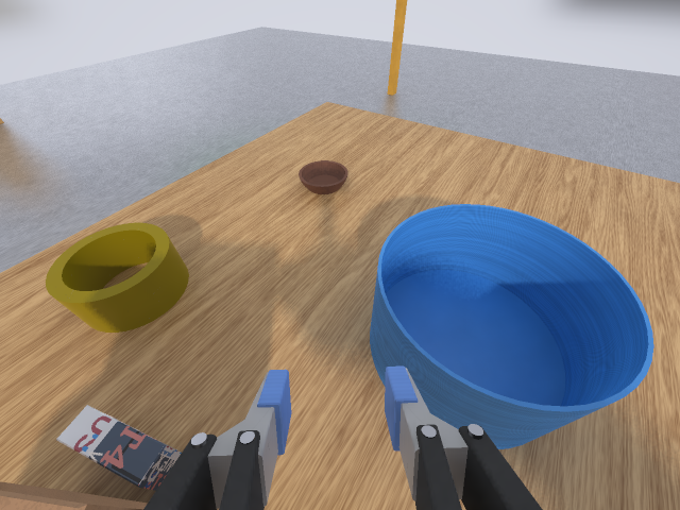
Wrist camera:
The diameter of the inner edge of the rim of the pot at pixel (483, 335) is 15.4 cm.
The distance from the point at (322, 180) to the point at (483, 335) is 29.9 cm.
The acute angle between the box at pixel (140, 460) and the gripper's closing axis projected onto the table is 22°.
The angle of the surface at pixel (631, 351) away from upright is 0°.
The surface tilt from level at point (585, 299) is 90°.
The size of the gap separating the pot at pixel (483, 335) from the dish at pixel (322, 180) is 16.9 cm.
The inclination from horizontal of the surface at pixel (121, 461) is 0°.
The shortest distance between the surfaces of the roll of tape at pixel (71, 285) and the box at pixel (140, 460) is 7.6 cm.
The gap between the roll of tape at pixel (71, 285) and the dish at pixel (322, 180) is 18.1 cm.
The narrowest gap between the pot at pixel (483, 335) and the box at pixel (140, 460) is 14.8 cm.
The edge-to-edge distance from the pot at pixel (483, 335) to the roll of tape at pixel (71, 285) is 19.2 cm.
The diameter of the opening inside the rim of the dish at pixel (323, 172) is 6.3 cm.
